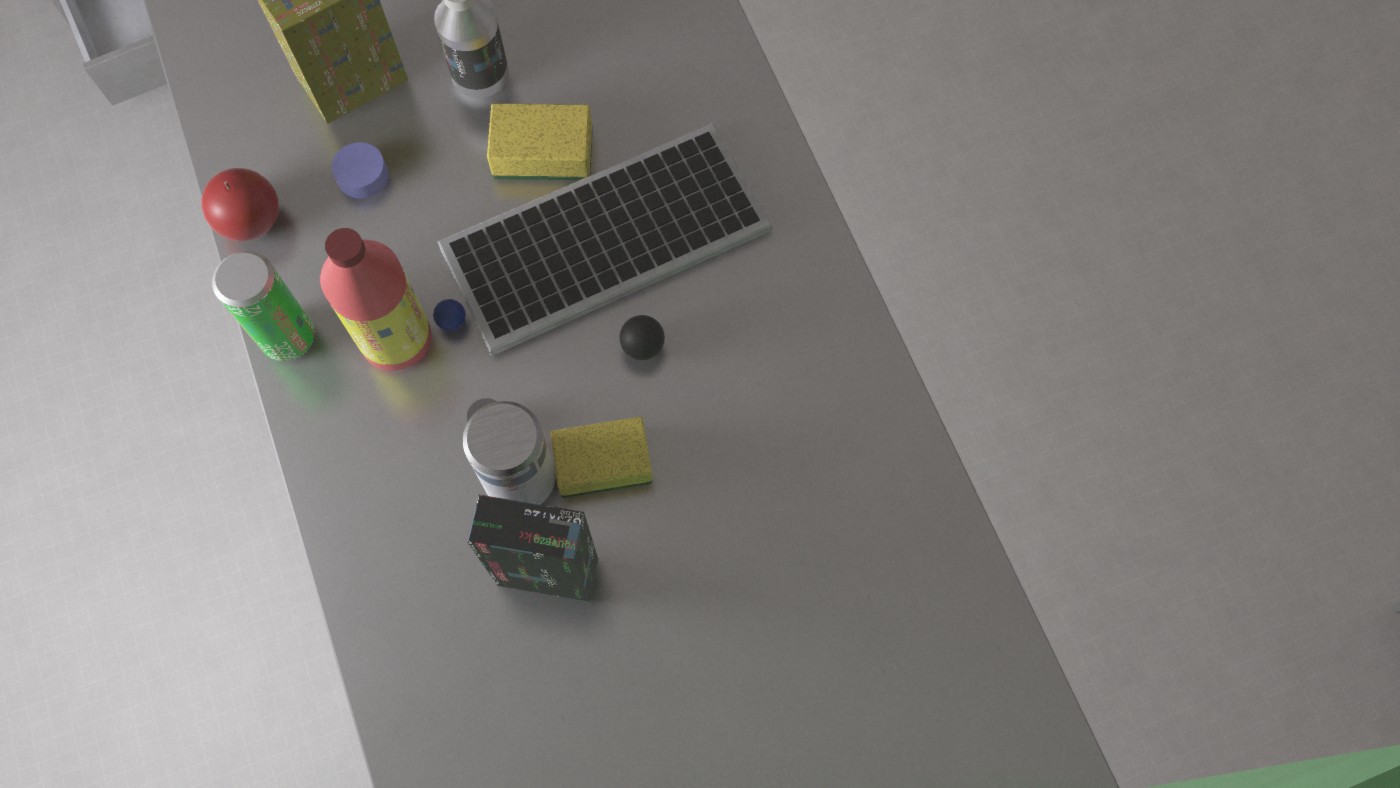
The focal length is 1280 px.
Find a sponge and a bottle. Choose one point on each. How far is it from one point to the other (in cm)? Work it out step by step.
Sponge: pixel (601, 457), depth ≈ 114.7 cm
Bottle: pixel (374, 300), depth ≈ 108.0 cm
Offset across the image ≈ 23.1 cm
Depth offset = 114.7 - 108.0 = 6.7 cm
Total distance = √(offset across the image² + depth offset²) = √(23.1² + 6.7²) = 24.1 cm
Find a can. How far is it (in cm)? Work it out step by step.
Position in the image: (263, 305)
Edges: (240, 324), (288, 288)
Size in the image = √((288 - 240)² + (324 - 288)²) = 60 px
True size ≈ 5.1 cm
Distance = focal length × true size / size in the image = 1280 × 5.1 / 60 = 108.8 cm
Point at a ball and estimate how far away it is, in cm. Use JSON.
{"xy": [449, 314], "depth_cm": 119.9}
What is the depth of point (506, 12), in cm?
135.1
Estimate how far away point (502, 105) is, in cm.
126.4
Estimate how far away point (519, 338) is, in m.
1.209
